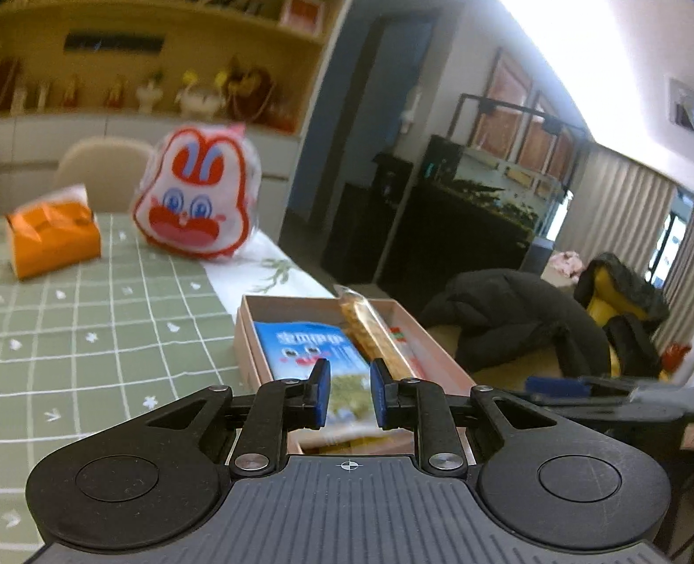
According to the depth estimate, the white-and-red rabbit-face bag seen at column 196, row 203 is 17.9 inches from the camera.
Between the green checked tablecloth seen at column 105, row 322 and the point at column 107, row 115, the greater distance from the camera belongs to the point at column 107, row 115.
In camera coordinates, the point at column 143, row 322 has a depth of 12.8 inches.
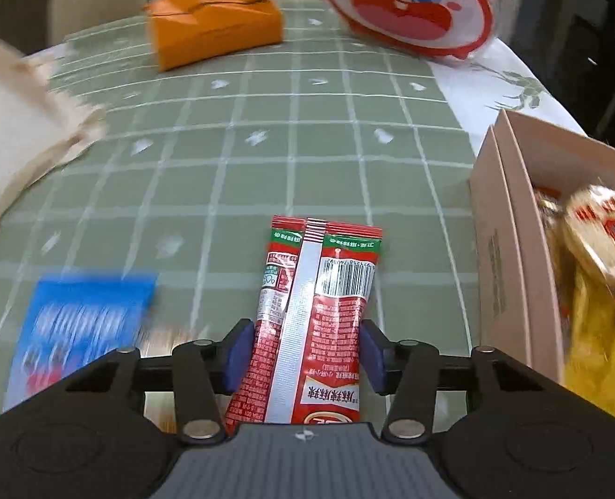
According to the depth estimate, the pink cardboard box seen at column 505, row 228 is 6.4 inches from the camera.
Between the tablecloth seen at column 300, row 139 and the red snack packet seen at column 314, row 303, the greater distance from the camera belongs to the tablecloth.
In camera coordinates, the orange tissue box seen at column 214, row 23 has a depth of 12.3 inches.
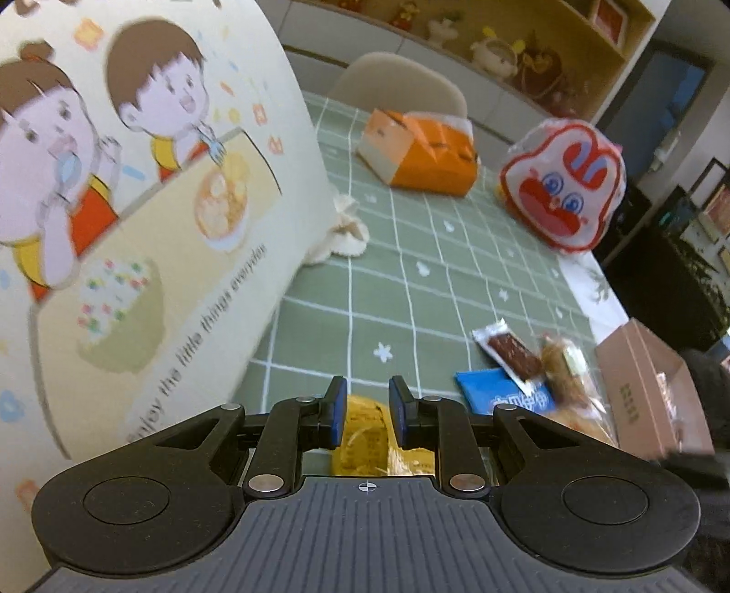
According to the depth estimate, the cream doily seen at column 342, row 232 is 11.4 inches from the camera.
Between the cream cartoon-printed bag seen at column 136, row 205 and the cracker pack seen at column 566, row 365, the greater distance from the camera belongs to the cracker pack.
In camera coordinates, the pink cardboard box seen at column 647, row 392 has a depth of 10.3 inches.
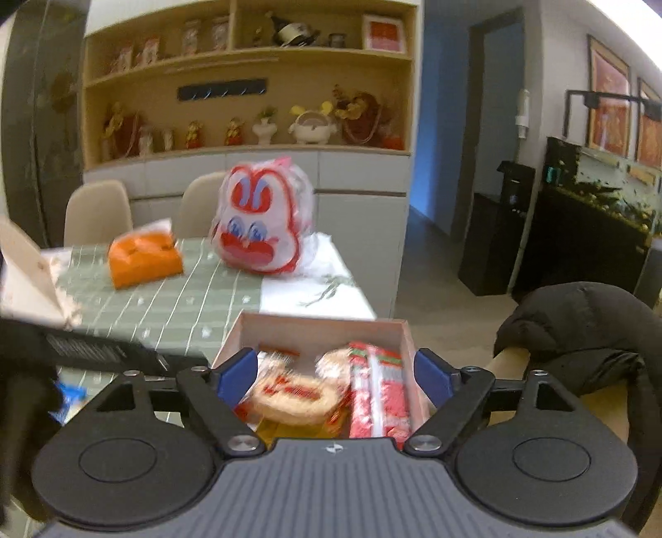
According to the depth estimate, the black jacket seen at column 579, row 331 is 14.5 inches from the camera.
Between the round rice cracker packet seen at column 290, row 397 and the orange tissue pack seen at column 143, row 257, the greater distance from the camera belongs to the orange tissue pack.
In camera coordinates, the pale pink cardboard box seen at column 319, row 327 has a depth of 14.1 inches.
